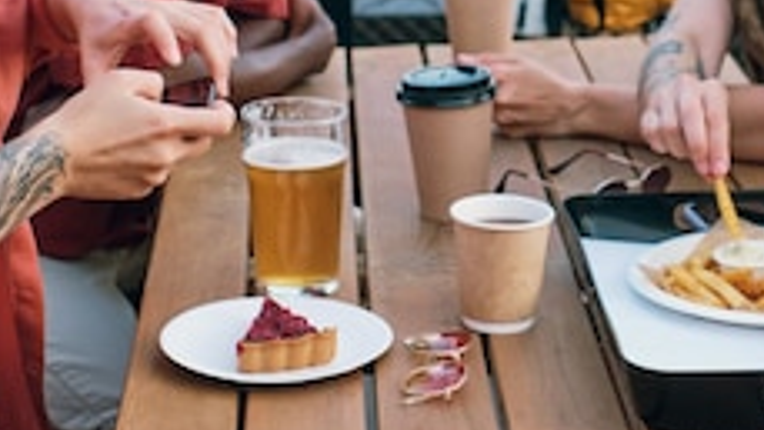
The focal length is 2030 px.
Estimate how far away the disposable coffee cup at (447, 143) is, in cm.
237.3
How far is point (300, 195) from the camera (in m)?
2.096
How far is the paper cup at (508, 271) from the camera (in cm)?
201.2
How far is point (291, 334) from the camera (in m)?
1.923
